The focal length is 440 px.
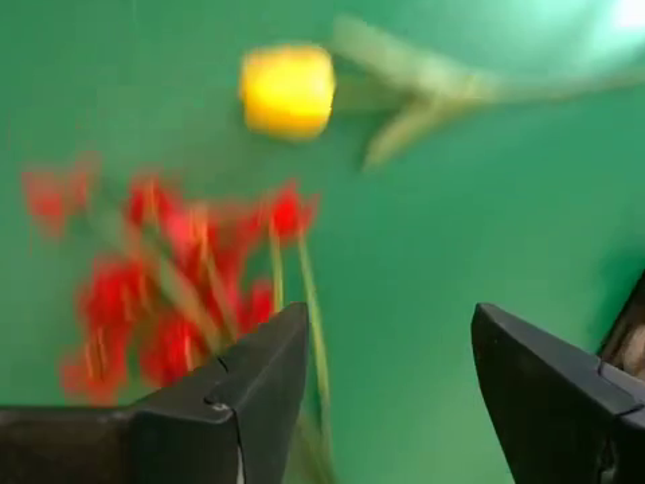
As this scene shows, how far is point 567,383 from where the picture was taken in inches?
2.55

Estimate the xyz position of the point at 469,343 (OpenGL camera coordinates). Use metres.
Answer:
(0.099, -0.068, -0.288)

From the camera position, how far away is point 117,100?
22.5 cm

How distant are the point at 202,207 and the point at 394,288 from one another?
0.408 ft

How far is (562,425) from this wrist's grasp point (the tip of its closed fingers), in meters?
0.050

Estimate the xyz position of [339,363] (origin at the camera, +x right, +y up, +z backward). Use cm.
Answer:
(1.0, -7.3, -25.9)

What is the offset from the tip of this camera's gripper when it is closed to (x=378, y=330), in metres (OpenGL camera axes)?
(0.021, -0.034, -0.158)

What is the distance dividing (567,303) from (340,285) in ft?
0.596

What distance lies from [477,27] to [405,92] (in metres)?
0.076

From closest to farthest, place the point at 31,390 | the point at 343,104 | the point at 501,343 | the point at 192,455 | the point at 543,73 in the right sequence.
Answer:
the point at 192,455
the point at 501,343
the point at 31,390
the point at 343,104
the point at 543,73

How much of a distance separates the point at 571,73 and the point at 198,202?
0.944 ft

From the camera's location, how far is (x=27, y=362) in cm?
21.0

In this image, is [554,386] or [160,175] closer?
[554,386]

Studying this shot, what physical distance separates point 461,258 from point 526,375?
0.219 metres

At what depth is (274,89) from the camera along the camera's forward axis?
0.733ft

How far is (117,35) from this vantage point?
226 mm

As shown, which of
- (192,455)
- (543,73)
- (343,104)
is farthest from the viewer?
(543,73)

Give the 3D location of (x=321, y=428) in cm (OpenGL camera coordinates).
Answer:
(0.0, -10.9, -25.4)

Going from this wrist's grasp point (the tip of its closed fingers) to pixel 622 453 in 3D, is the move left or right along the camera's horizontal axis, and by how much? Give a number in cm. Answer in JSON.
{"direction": "right", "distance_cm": 2.5}

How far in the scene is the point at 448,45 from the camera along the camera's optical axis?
287 mm

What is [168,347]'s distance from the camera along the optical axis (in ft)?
0.752

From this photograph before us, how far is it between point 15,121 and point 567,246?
0.351 m

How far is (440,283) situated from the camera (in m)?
0.282

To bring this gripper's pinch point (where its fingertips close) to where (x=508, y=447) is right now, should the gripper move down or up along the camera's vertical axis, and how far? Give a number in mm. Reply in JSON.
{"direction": "down", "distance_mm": 20}

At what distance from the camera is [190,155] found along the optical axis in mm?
235

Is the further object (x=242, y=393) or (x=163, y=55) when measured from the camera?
(x=163, y=55)
